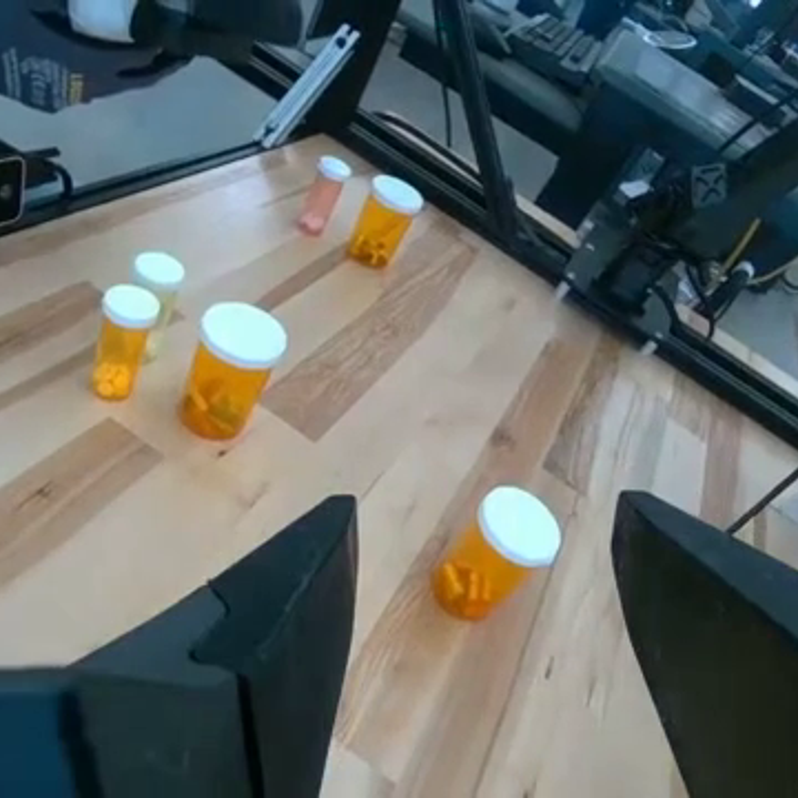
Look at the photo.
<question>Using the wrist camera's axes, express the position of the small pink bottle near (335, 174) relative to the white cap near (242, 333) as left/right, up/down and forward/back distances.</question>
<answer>2.2 centimeters to the right, 15.3 centimeters up, 21.9 centimeters forward</answer>
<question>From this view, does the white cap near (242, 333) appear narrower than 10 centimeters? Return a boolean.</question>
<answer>true</answer>
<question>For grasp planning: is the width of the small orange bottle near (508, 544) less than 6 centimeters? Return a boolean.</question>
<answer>true</answer>
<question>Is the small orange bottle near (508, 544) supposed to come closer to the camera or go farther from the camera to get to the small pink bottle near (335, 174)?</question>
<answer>farther</answer>
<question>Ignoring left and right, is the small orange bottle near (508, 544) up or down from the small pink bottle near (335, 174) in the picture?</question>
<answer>down</answer>
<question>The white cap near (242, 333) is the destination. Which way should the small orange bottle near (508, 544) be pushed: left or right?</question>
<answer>left</answer>
